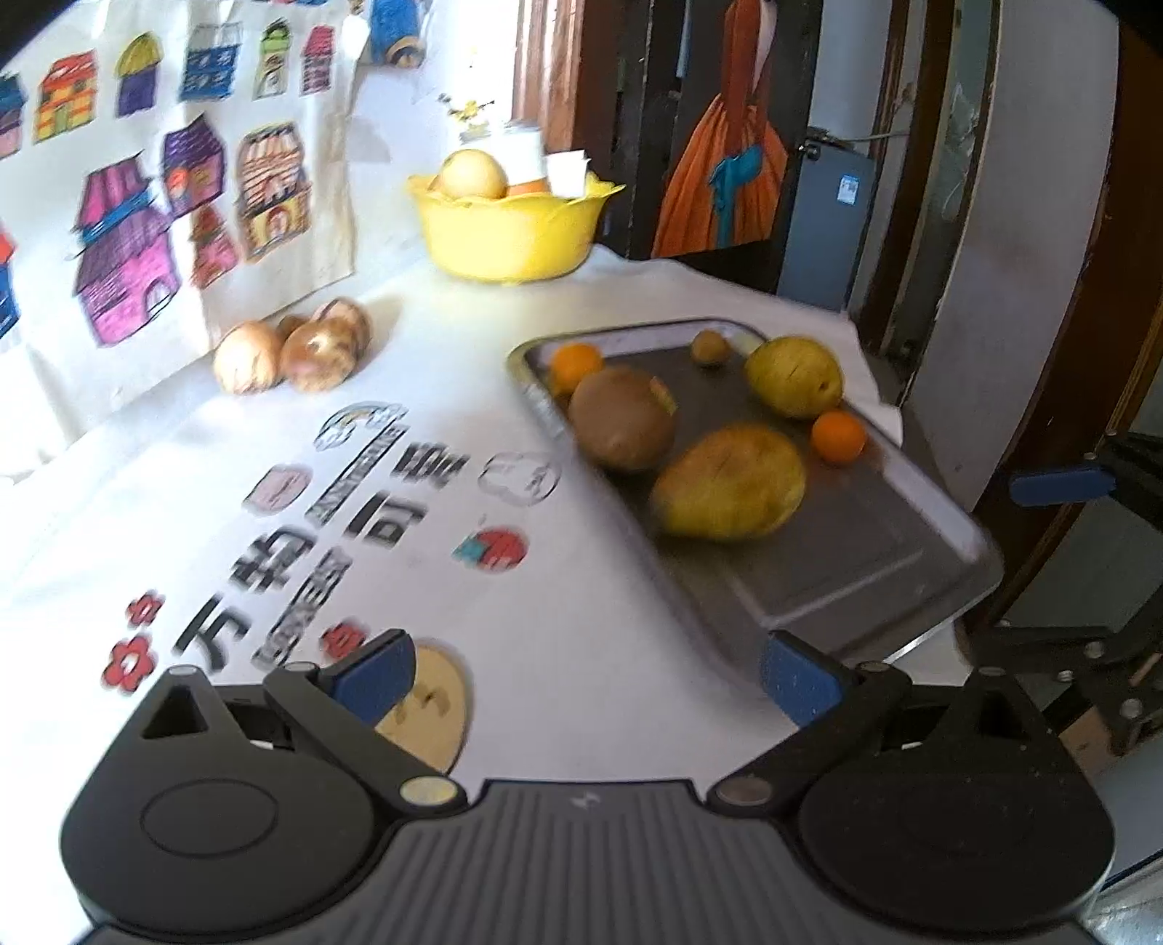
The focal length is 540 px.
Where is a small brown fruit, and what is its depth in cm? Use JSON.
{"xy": [709, 347], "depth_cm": 37.5}
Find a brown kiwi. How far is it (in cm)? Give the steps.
Location: (620, 420)
Opposite edges: (568, 402), (673, 434)
Apparent size = sqrt((673 - 568)**2 + (434 - 402)**2) = 110 px
Real size ~ 5.6 cm
Depth = focal length * real size / apparent size = 540 * 5.6 / 110 = 27.5 cm
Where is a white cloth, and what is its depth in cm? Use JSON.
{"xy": [582, 553], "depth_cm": 24.2}
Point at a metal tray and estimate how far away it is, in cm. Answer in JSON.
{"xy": [858, 575], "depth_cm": 23.8}
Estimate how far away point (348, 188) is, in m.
0.398
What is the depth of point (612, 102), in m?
0.615
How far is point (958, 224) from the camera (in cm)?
118.4
